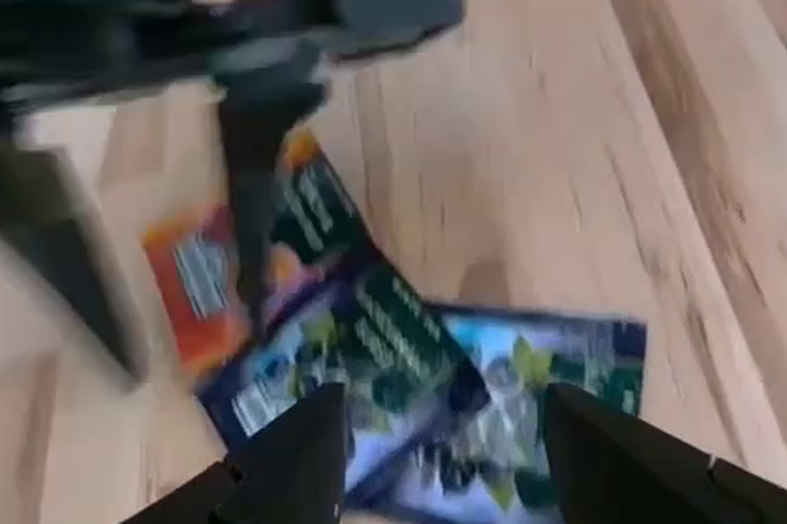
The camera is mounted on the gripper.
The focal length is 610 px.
how far in front of the tool tip is the dark sachets at (434, 385), along the approach
A rough figure will do. Tell me briefly. Answer: The dark sachets at (434, 385): 6 cm.
aligned with the dark sachets at (434, 385) within 1.1 cm? Reply YES or NO. Answer: NO
